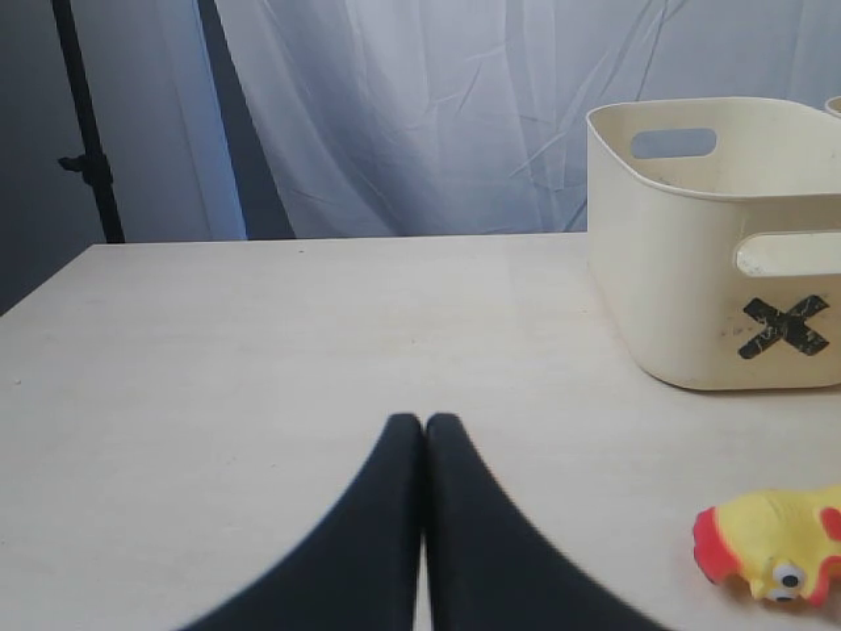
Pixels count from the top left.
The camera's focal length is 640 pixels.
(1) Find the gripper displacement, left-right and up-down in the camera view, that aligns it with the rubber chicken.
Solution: That's 16 centimetres right and 14 centimetres down.
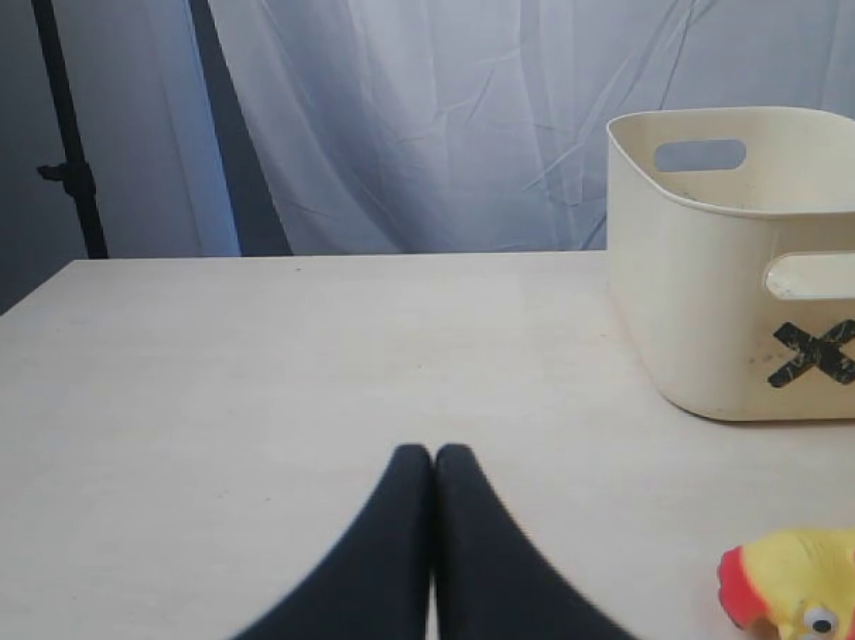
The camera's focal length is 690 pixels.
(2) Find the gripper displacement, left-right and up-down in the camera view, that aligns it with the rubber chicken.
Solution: That's 16 centimetres right and 14 centimetres down.
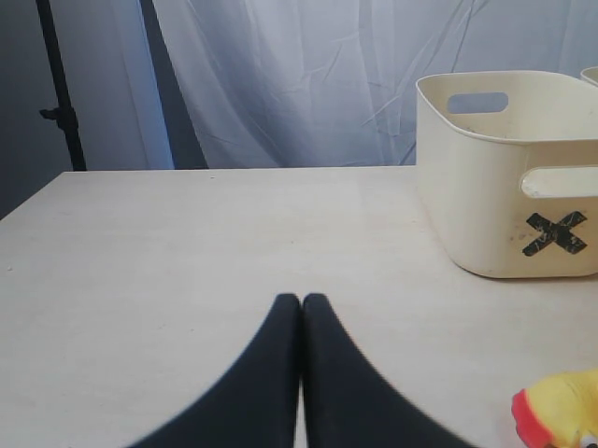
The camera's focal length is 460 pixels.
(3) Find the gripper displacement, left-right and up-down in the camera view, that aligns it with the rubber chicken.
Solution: That's 15 centimetres right and 14 centimetres down.
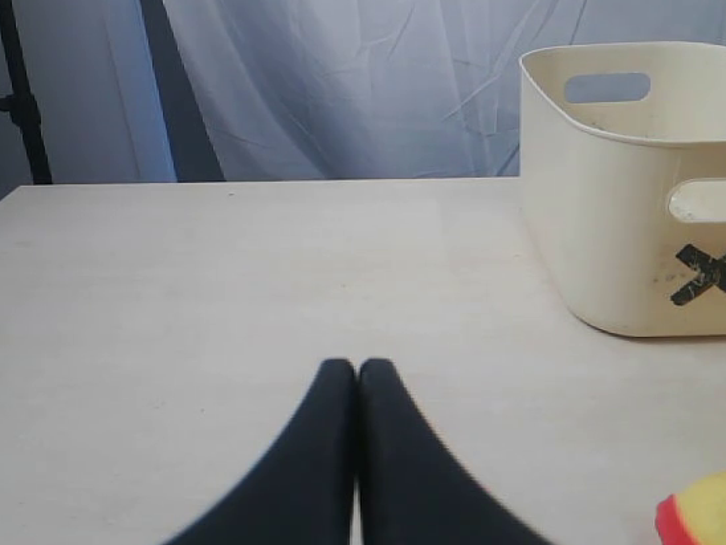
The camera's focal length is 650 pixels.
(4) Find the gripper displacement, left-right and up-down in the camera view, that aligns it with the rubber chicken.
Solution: That's 15 centimetres right and 14 centimetres down.
